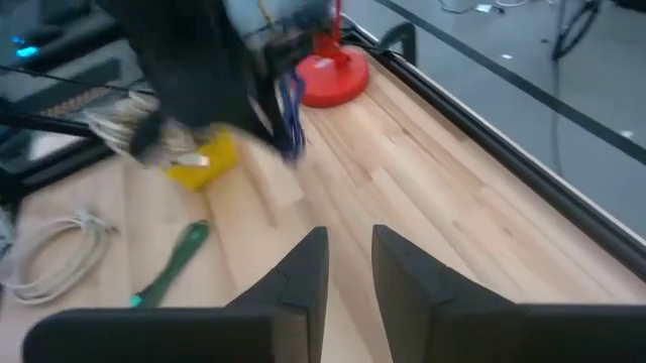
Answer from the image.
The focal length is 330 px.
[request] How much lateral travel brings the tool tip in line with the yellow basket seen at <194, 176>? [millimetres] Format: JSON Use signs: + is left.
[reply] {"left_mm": 206}
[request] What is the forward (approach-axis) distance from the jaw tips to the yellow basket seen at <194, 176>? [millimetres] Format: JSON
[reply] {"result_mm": 381}
